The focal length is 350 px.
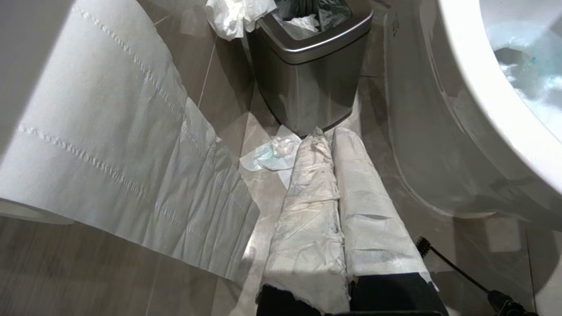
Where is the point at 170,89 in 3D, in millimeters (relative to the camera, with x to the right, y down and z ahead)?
(-64, -40, 205)

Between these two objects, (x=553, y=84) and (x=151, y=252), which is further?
(x=553, y=84)

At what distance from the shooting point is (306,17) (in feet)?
2.31

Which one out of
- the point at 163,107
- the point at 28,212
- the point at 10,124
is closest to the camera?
the point at 10,124

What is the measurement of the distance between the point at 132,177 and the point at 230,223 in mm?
203

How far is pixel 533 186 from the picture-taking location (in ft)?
1.06

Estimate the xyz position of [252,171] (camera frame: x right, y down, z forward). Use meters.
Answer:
(-0.063, 0.031, 0.780)

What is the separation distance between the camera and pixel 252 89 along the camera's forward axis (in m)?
0.85

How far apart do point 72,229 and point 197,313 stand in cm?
37.5

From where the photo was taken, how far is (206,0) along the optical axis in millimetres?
521

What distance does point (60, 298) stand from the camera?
0.28 m

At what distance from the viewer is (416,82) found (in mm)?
619

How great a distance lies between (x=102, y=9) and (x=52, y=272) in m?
0.21

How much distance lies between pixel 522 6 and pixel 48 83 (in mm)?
639

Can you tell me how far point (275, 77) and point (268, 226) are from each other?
0.30m

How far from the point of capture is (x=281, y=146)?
0.78m

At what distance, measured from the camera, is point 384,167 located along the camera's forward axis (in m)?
0.77

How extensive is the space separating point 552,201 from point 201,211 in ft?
1.07

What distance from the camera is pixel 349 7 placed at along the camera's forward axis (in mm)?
563

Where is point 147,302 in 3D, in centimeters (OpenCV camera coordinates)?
(-15.9, 17.2, 41.8)

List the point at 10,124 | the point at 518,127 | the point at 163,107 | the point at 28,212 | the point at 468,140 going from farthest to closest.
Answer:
the point at 468,140 → the point at 518,127 → the point at 163,107 → the point at 28,212 → the point at 10,124

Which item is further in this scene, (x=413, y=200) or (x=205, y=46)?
(x=413, y=200)
